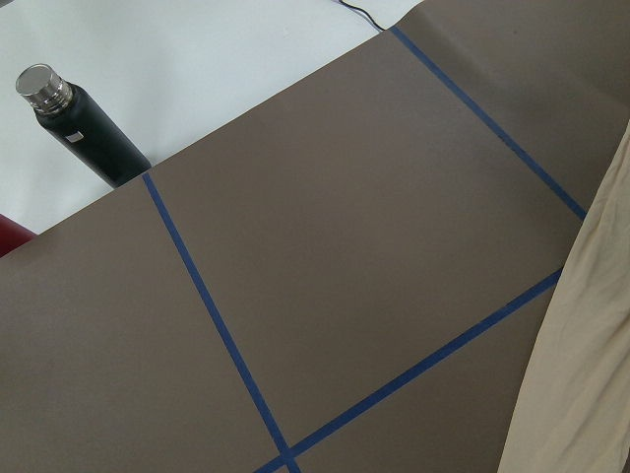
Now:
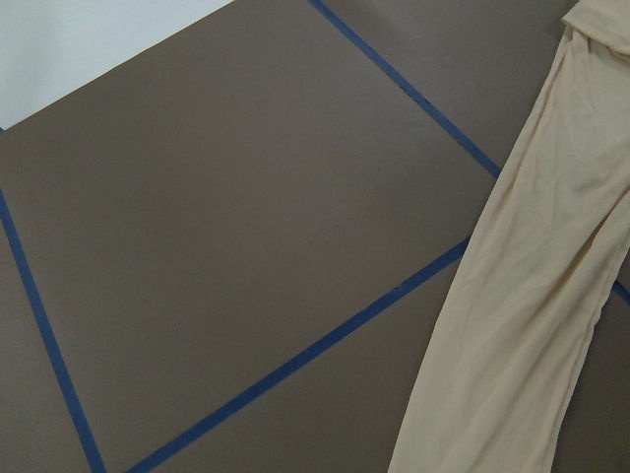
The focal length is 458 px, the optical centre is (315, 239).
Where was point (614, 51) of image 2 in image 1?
out of view
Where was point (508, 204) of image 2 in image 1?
[593, 242]
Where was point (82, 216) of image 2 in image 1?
[237, 238]
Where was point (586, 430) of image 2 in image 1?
out of view
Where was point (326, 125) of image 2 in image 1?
[437, 168]
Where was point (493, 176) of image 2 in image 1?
[580, 218]
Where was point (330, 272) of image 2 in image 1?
[448, 292]
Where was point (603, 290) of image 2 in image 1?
out of view
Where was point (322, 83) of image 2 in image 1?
[431, 130]
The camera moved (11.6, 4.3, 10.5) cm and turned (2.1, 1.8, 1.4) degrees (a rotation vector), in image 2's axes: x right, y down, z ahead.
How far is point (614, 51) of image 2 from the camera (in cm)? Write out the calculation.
Match in image 1: out of view, so can't triangulate
Depth ≈ 43.8 cm
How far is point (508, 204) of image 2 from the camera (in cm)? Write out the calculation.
Match in image 1: (593, 242)
Lens distortion: small
Without the rotation = (593, 242) rotated by (-2.1, -1.8, -1.4) degrees = (574, 252)
Shift in x = 574 - 508 = 66 px
Pixels from centre = 574 - 315 = 259 px
Depth = (focal length × move right - pixels from centre × move ahead) / shift = (458 × 11.6 - 259 × 10.5) / 66 = (5312.8 - 2719.5) / 66 = 2593.3 / 66 = 39.3 cm
